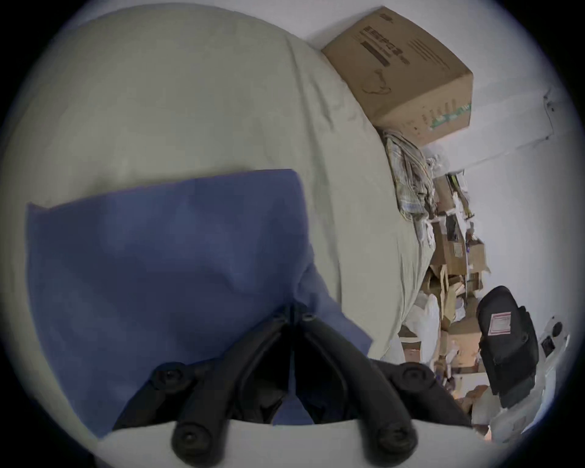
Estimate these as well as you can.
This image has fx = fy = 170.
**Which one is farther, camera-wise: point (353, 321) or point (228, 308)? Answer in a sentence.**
I think point (353, 321).

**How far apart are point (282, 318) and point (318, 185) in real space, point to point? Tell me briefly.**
Just about 0.160 m.

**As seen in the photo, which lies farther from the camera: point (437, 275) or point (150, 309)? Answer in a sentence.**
Point (437, 275) sits farther back.

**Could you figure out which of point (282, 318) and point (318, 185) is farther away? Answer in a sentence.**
Point (318, 185) lies farther out.

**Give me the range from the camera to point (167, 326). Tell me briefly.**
Estimated at 0.076 m.

